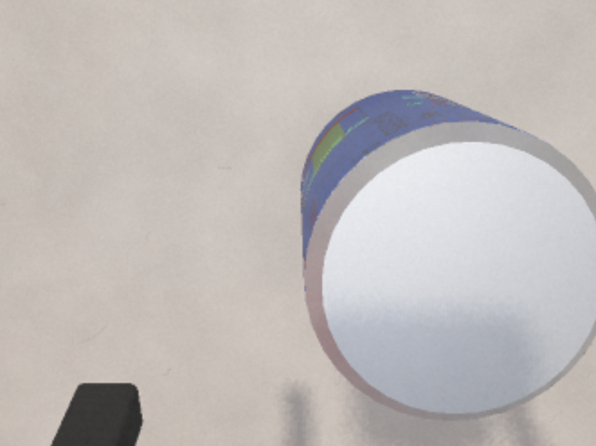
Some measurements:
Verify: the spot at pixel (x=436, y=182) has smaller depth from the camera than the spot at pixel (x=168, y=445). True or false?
True

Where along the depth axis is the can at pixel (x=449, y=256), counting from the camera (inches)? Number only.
6.8

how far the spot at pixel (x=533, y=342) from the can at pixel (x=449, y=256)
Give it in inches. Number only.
1.2

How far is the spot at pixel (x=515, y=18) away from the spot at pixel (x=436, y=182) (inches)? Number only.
4.9

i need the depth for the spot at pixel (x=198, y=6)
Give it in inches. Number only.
10.4

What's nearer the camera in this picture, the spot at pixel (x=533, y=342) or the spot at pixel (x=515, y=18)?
spot at pixel (x=533, y=342)

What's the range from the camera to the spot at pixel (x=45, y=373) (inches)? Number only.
11.7

